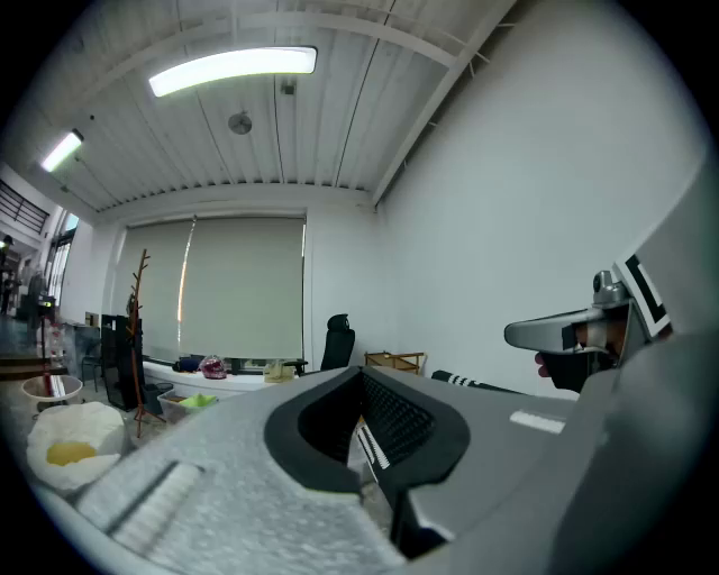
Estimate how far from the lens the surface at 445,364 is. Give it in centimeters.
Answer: I'd say 116.1 cm.
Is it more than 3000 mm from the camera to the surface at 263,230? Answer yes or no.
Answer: no
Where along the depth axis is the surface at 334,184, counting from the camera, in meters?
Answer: Somewhere near 2.259 m.
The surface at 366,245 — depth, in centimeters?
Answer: Estimated at 226.6 cm.
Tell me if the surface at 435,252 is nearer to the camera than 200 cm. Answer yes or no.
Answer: yes
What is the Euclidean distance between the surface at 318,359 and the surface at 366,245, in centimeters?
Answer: Just about 156.2 cm.
